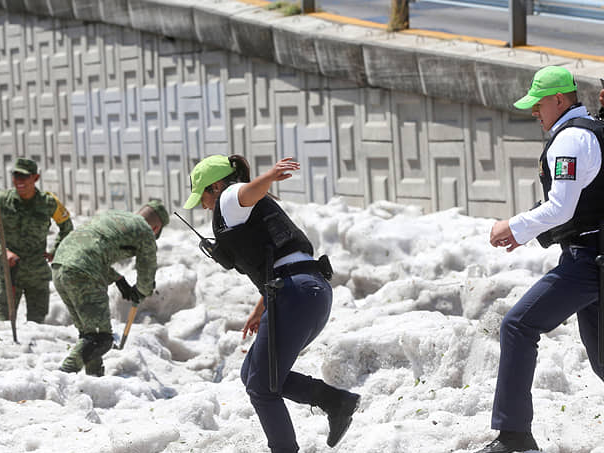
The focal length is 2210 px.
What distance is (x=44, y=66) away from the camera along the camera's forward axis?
1197 inches

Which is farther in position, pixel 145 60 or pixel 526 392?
pixel 145 60

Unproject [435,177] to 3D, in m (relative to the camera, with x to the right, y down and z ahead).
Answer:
(1.19, -0.44, 19.73)

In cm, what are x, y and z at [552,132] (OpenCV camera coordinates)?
(98, -37, 860)

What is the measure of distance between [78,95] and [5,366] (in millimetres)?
15965

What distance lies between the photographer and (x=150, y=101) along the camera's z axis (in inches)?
1043

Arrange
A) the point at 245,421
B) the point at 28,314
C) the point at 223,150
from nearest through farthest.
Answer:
the point at 245,421
the point at 28,314
the point at 223,150

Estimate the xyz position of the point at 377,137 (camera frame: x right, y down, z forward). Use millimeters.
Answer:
(706, -832, 20671)

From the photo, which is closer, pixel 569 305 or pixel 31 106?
pixel 569 305

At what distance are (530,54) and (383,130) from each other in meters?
2.54

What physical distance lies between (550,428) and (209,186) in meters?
1.85

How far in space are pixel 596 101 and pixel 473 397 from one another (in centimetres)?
629

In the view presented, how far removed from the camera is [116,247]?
47.1 feet

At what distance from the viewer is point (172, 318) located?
17.6 metres

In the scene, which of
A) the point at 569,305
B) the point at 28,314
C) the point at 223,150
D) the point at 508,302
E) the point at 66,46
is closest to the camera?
the point at 569,305

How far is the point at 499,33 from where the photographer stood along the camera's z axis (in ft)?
66.5

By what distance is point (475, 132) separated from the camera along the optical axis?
62.1ft

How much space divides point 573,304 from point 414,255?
30.2 ft

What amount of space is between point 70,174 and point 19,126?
2443mm

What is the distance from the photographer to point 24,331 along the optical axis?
636 inches

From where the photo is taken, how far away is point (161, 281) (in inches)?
703

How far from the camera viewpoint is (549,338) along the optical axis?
1230cm

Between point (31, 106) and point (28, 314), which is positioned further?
point (31, 106)
